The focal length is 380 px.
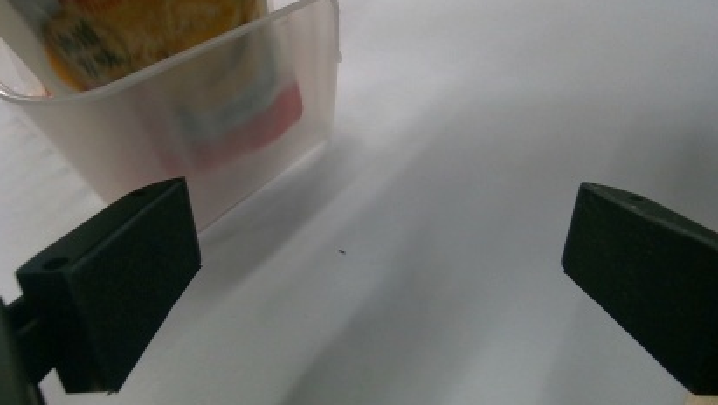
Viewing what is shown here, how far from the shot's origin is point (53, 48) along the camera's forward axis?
135 mm

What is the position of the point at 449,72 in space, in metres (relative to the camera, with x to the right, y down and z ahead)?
(0.071, -0.101, 0.295)

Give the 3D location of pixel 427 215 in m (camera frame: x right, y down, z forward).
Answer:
(0.036, 0.007, 0.203)

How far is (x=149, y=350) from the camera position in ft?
0.510

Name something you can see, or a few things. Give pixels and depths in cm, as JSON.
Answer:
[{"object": "tub", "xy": [273, 89], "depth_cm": 17.5}]

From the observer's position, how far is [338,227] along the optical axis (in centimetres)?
19.7

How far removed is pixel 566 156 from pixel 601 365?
0.421ft

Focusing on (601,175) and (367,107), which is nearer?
(601,175)

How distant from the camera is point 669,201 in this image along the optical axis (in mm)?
210

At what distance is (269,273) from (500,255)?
0.112 m

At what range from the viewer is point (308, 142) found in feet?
0.745

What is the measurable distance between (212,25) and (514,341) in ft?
0.588

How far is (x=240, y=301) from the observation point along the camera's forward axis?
0.170 meters

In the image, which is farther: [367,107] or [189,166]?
[367,107]

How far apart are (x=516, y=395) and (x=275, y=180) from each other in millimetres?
157

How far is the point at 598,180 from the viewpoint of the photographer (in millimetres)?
221

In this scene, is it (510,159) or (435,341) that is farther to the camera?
(510,159)

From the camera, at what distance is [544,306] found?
170 millimetres
